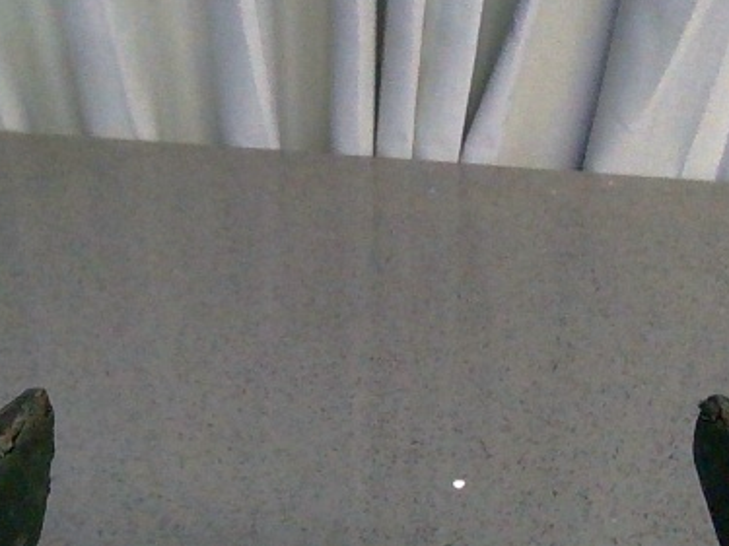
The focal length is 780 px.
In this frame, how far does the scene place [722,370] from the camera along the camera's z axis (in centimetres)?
46.5

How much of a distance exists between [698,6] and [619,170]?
0.484 ft

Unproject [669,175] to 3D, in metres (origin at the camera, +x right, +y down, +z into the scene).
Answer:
(0.252, -0.081, 0.655)

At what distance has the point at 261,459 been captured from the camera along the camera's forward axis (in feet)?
1.319

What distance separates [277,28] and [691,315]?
396mm

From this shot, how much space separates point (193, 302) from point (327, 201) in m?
0.164

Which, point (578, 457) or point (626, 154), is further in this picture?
point (626, 154)

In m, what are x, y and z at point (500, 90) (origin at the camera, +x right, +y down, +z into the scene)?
(0.109, -0.147, 0.626)

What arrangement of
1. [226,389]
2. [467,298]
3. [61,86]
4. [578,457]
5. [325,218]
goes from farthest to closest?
[61,86]
[325,218]
[467,298]
[226,389]
[578,457]

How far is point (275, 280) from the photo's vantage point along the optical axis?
0.534 meters

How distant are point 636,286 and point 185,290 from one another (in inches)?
12.01

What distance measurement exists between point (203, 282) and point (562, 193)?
0.302 m

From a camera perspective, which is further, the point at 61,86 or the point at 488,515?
the point at 61,86

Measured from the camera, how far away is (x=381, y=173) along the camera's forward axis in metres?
0.669

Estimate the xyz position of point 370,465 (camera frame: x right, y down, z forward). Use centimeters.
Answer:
(0.2, 9.8, 40.0)

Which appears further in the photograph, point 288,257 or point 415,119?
point 415,119

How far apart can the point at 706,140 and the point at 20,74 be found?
0.611 metres

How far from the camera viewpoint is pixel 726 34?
56.1cm

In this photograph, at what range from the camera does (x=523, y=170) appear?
2.217 feet

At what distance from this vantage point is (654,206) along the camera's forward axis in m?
0.622

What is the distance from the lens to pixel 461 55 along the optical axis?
0.610 m

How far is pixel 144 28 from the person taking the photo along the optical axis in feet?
2.193

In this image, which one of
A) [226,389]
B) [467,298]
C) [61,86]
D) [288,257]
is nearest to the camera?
[226,389]
